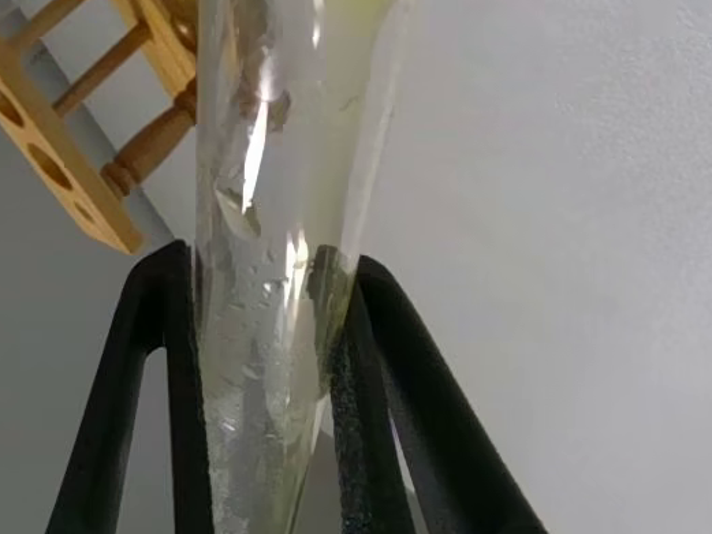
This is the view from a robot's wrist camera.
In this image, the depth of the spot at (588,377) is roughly 35.4 cm.
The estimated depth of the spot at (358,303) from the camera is 12.2 cm.
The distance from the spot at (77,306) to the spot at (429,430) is 52.2 cm.
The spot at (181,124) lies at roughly 33.7 cm from the camera.
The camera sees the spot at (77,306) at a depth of 58.4 cm.
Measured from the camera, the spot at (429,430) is 10.1 cm away.
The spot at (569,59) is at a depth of 23.6 cm.
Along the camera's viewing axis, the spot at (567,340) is 34.2 cm out.
